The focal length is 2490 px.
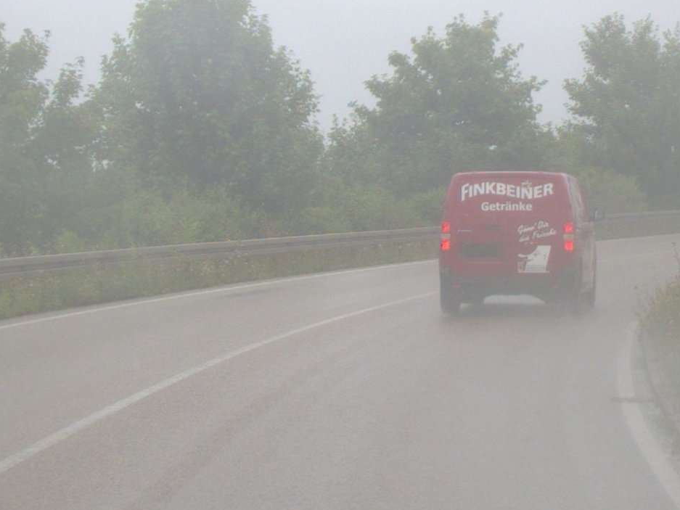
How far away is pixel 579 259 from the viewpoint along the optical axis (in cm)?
3185

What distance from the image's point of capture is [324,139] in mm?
57014

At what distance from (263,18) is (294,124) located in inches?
104

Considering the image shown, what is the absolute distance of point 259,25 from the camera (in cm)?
5706

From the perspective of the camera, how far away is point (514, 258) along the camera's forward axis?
3194 centimetres

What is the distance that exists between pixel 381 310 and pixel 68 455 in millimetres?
18575

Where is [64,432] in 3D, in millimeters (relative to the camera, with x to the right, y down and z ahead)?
(-1808, 1152, 16318)

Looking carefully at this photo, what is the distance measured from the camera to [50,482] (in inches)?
534

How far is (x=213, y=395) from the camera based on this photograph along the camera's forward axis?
19.1 m

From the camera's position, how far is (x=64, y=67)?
4504 centimetres

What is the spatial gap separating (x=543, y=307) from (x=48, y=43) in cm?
1493

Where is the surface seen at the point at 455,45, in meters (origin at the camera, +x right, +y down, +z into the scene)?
(3.53, -6.36, 76.03)

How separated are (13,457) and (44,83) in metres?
29.5

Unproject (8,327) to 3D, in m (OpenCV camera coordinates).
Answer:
(-3.85, 0.83, 28.89)

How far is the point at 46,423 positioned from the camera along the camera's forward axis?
16877 mm

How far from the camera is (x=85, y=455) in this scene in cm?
1474

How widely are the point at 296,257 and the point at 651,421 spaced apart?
32512 mm

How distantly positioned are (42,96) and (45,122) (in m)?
0.44
